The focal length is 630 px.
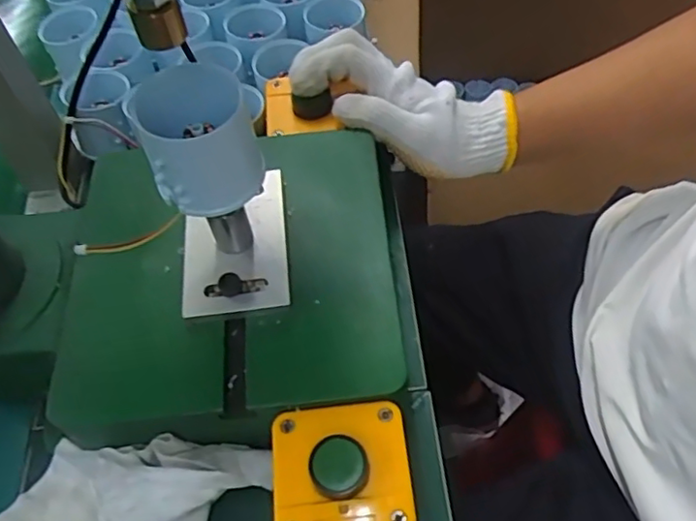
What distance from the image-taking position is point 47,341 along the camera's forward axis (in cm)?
35.6

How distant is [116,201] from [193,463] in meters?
0.17

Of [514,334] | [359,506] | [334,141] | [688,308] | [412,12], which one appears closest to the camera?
[359,506]

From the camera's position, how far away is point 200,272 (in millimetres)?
359

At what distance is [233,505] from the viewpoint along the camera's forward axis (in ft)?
1.15

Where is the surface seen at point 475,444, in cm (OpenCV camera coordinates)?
(20.7, 29.9, 102.0)

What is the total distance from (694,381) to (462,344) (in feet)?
0.94

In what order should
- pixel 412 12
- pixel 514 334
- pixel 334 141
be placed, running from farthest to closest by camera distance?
pixel 412 12, pixel 514 334, pixel 334 141

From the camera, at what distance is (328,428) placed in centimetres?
31.9

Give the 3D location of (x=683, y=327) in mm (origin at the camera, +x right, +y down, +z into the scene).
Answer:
(196, 39, 365)

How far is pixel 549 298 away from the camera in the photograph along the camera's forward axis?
627 mm

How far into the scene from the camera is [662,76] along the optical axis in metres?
0.45

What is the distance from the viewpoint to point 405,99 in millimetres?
437

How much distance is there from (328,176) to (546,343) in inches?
12.93

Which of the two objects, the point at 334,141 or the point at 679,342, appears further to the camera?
the point at 334,141

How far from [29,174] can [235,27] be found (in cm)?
20.4

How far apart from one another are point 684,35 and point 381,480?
1.226ft

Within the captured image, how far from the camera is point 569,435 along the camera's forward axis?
1.911 feet

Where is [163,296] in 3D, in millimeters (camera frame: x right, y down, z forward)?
(-110, 22, 372)

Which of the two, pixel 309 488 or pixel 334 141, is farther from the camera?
pixel 334 141

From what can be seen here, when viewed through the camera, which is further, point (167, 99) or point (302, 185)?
point (302, 185)

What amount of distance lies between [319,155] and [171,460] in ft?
0.68

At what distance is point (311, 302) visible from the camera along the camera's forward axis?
352mm
